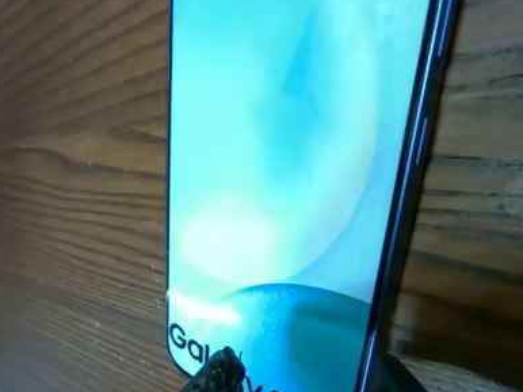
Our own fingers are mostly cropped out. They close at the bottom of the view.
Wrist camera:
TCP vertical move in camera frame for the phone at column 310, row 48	Up.
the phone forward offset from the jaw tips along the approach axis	0.03 m.
